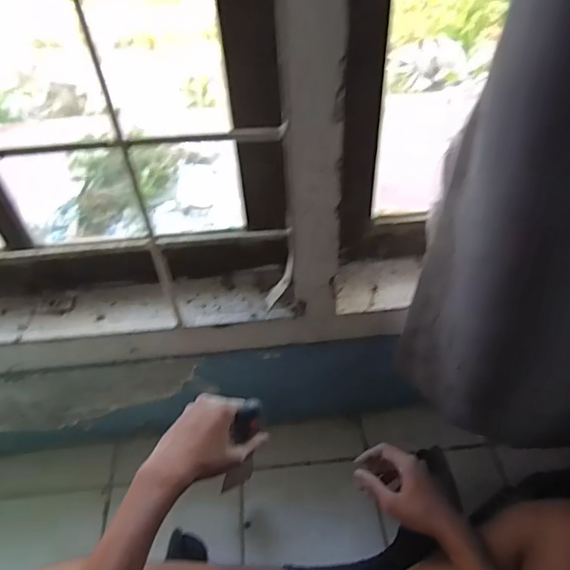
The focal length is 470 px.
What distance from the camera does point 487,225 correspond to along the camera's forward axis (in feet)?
1.332

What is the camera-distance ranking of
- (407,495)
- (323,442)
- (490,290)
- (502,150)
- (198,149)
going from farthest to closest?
(198,149) > (323,442) > (407,495) > (490,290) > (502,150)

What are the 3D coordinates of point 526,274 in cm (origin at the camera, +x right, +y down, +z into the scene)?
(21.2, -0.7, 40.9)

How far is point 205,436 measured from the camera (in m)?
0.464

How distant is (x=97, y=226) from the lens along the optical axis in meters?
1.156

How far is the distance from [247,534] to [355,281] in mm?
388

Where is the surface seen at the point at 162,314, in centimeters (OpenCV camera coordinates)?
(-15.7, 4.3, 62.8)

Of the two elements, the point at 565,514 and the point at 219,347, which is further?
the point at 219,347

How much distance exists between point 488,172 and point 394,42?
7.405 feet

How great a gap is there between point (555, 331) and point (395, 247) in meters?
0.284

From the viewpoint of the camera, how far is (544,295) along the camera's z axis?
419mm

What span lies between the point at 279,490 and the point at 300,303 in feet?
0.983

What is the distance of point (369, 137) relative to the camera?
22.48 inches

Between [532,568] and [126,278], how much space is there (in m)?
0.597

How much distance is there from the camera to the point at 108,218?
1.151 metres

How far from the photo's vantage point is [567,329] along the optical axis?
1.392 ft

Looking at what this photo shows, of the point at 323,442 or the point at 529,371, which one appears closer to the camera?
the point at 529,371

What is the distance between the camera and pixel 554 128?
0.362m

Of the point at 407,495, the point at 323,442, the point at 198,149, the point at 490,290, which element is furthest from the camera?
the point at 198,149

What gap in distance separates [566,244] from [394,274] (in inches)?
11.31

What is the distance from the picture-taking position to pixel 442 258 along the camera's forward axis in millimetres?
489

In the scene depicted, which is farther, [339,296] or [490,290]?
[339,296]

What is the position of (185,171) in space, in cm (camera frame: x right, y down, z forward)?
(-25.6, -28.7, 133.8)
